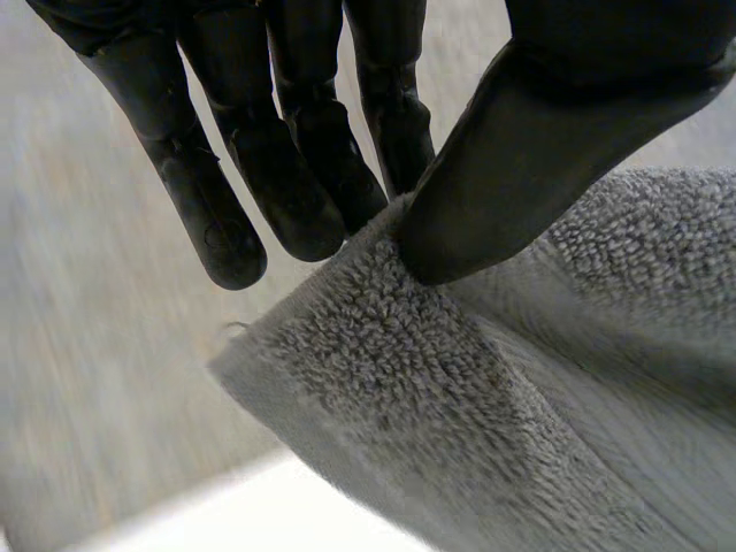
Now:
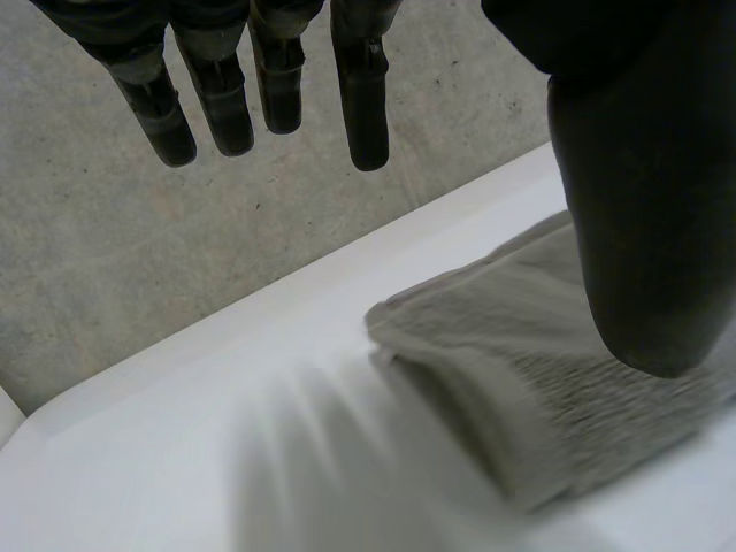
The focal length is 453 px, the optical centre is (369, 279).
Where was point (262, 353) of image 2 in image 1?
out of view
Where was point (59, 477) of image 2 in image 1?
out of view
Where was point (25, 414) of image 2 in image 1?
out of view
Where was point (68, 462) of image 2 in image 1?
out of view
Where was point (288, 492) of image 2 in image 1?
out of view
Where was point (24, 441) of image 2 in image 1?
out of view
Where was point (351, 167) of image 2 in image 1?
hidden
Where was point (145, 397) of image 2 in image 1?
out of view
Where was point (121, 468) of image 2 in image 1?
out of view
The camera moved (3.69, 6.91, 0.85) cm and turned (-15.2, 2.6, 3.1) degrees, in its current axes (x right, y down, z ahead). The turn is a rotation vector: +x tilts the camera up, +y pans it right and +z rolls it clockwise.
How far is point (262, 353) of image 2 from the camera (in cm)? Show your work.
In image 1: out of view, so can't triangulate
Estimated depth ~ 43.8 cm
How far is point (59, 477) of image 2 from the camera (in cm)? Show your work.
In image 1: out of view, so can't triangulate
Estimated depth ~ 36.9 cm
